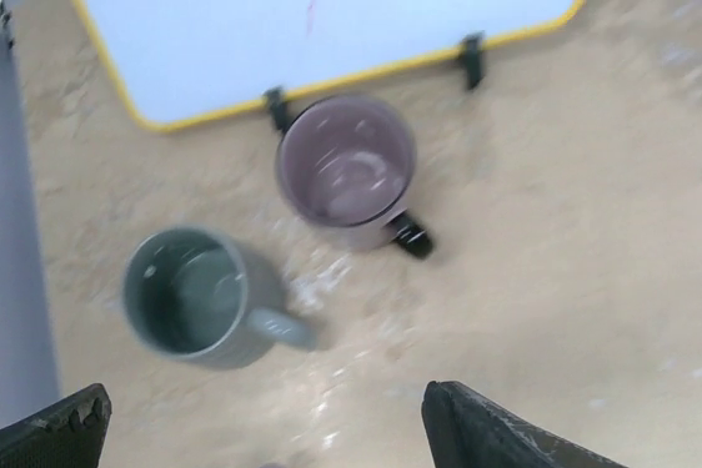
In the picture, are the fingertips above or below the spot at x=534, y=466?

Above

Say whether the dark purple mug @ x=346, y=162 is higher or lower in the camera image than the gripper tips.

Higher

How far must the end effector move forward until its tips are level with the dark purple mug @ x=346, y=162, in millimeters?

255 mm

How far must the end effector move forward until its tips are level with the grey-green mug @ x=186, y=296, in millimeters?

215 mm

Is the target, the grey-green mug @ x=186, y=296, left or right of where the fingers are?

Left

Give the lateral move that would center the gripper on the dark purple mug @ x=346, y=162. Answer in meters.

0.038 m to the right

